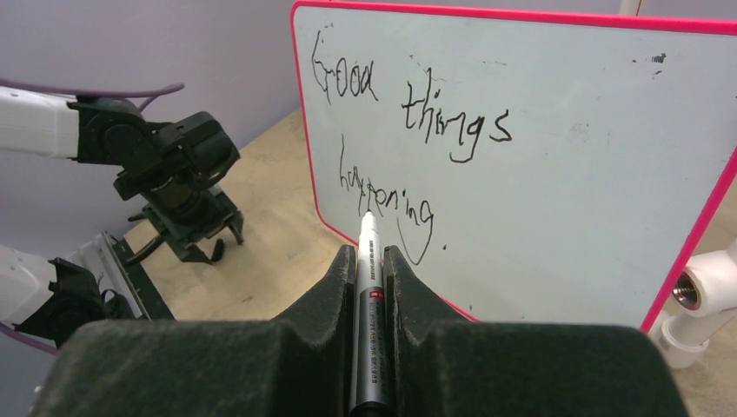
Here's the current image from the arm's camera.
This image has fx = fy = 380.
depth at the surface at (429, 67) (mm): 315
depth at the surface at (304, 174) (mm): 690
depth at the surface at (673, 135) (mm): 212
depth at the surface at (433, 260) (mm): 416
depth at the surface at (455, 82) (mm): 304
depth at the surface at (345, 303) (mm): 97
